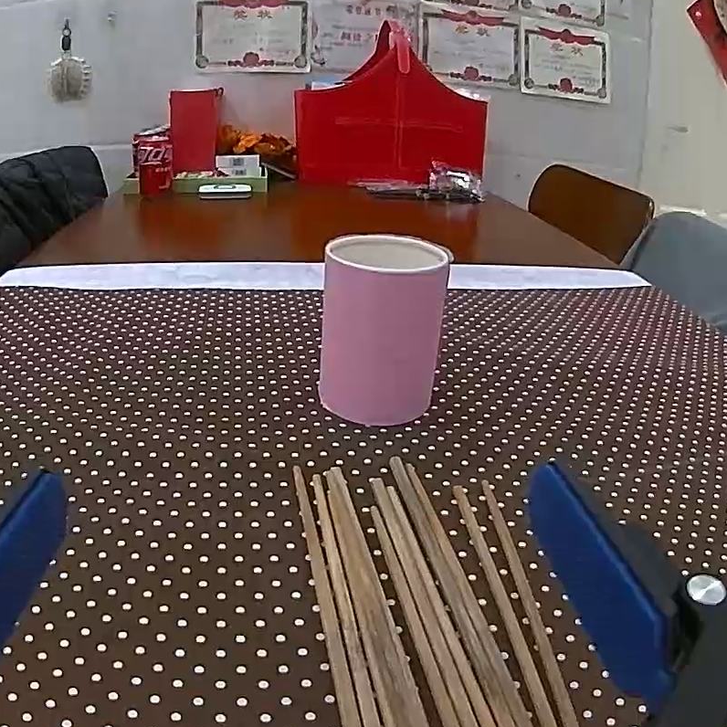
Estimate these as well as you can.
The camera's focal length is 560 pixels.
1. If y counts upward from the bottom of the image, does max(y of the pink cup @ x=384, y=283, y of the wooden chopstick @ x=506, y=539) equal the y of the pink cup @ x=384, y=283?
yes
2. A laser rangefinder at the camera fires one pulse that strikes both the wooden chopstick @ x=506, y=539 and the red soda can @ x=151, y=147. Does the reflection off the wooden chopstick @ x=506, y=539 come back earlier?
yes
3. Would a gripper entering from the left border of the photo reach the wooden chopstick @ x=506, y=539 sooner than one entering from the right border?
no
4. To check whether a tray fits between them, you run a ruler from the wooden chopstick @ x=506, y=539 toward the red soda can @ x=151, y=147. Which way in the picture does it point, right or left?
left
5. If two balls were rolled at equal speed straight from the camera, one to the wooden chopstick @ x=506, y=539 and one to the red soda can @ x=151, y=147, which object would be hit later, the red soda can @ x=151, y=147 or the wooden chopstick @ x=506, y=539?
the red soda can
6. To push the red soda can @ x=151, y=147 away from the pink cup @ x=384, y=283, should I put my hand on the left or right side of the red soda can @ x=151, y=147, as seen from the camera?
right
